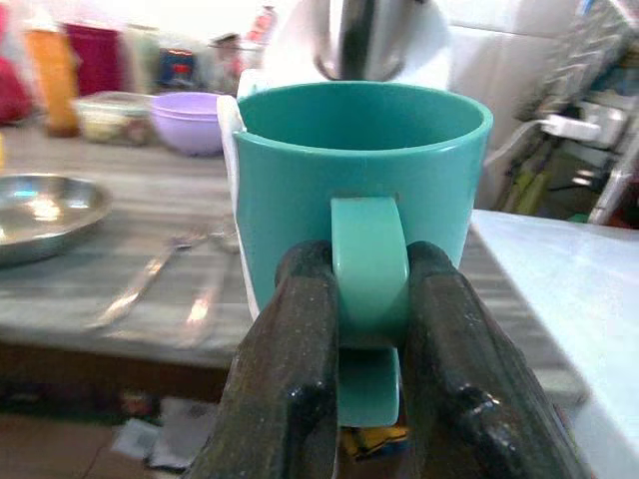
Measured from the camera, the point at (171, 218) is 0.421 metres away.
The distance from the camera to the point at (119, 40) is 0.823 metres.
Measured from the camera, the point at (218, 221) is 0.427 metres away.
The distance separating the point at (218, 221) and the point at (171, 218) is roughly 0.048 metres.
In this image, the point at (65, 277) is behind the point at (297, 296) by roughly 0.241 metres.
